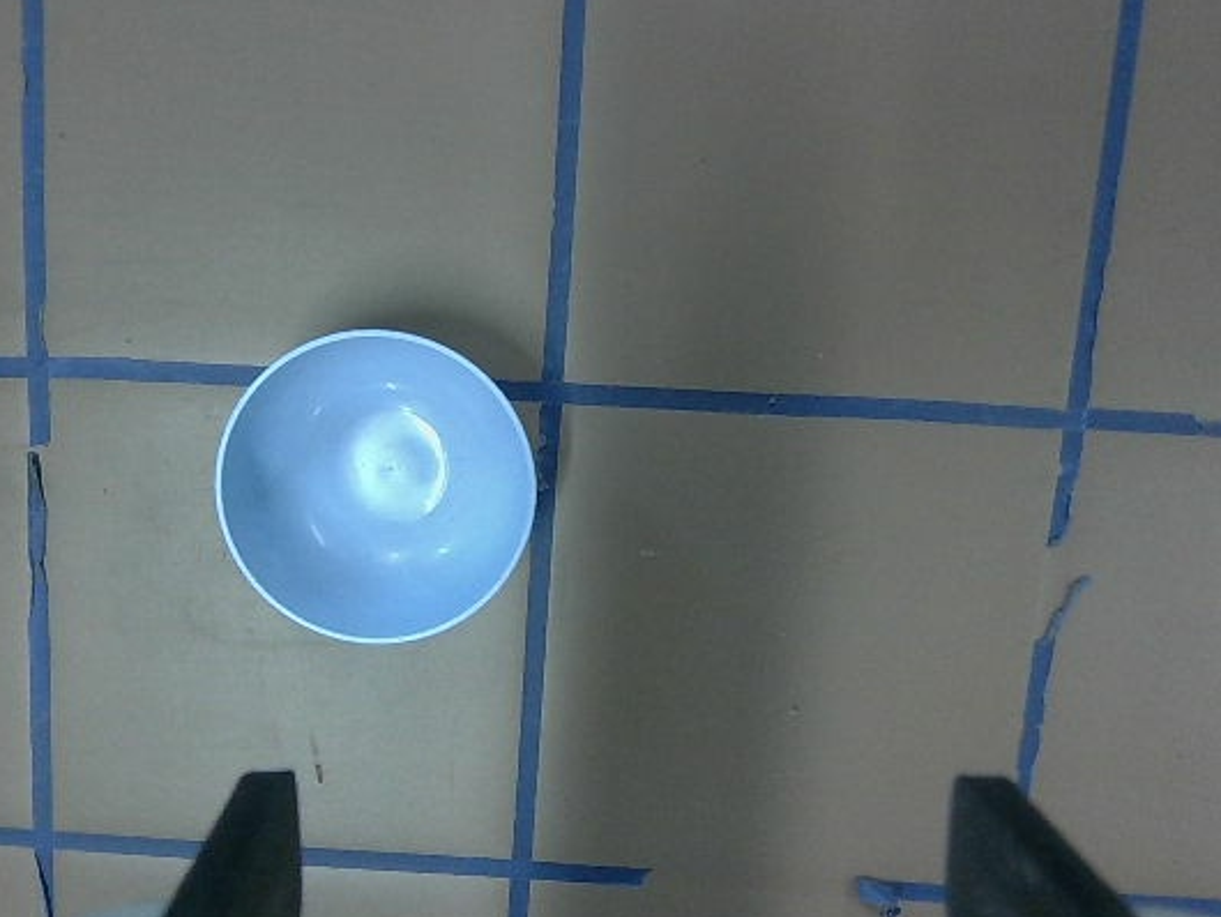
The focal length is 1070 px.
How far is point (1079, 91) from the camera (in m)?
0.468
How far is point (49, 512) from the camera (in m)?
0.513
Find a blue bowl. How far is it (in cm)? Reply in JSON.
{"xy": [376, 480], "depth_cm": 49.6}
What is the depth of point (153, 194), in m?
0.488
